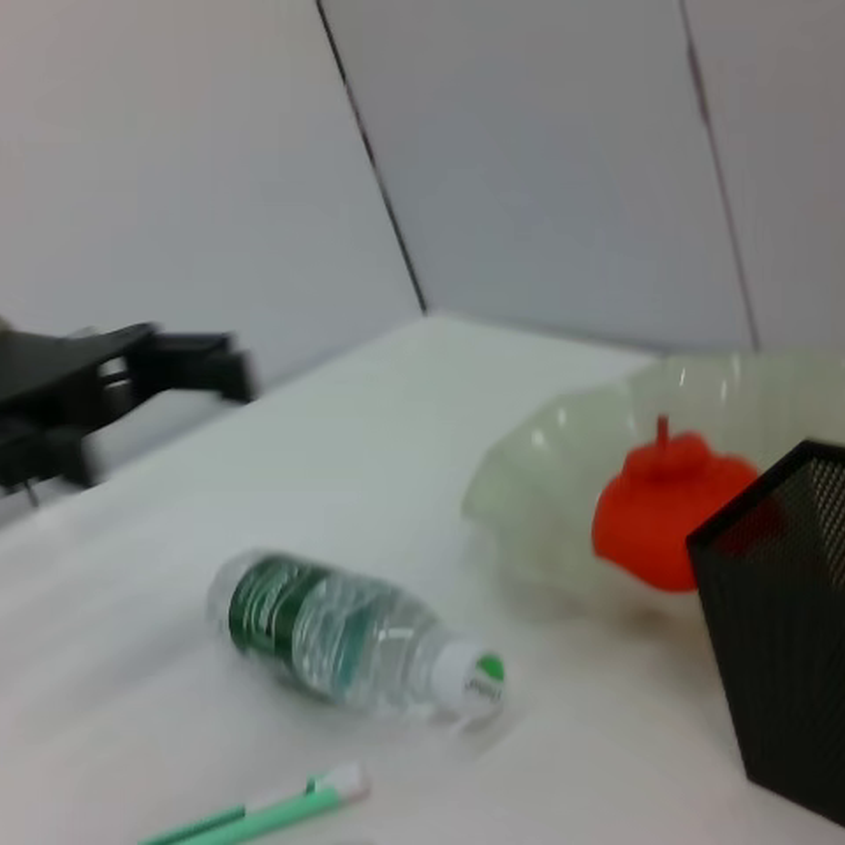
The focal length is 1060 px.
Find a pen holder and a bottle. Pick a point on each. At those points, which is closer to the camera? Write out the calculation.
Pen holder: at (810, 720), depth: about 35.2 cm
Bottle: at (345, 634), depth: about 49.2 cm
Compare the depths: 35.2 < 49.2
Closer to the camera: pen holder
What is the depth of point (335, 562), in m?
0.657
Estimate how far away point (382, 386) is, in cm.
90.3
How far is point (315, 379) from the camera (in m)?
0.974
